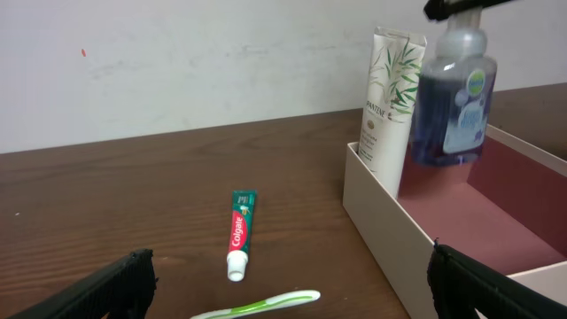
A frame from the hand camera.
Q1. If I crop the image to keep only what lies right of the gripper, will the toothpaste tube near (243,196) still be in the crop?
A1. no

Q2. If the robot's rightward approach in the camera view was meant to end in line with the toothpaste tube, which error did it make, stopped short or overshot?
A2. overshot

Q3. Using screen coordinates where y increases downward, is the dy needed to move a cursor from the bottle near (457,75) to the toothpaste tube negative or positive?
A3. positive

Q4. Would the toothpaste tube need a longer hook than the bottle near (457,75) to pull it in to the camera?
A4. yes

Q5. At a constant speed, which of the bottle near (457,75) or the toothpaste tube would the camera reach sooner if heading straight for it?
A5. the bottle

